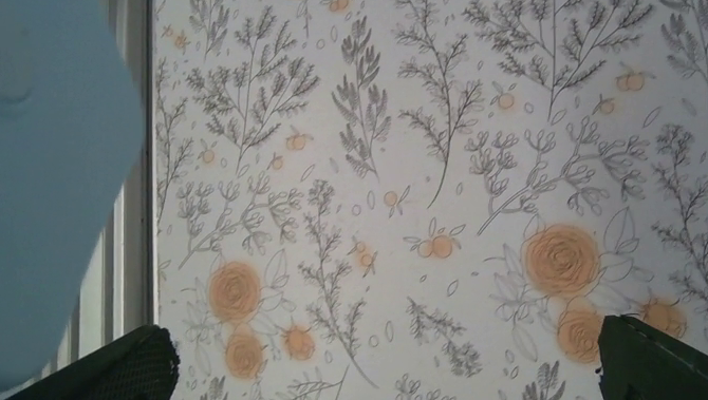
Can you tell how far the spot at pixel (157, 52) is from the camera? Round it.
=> Somewhere near 14 in.
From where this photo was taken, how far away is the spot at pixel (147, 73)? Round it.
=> 14 in, roughly.
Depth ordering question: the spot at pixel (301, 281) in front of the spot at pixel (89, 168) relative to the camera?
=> No.
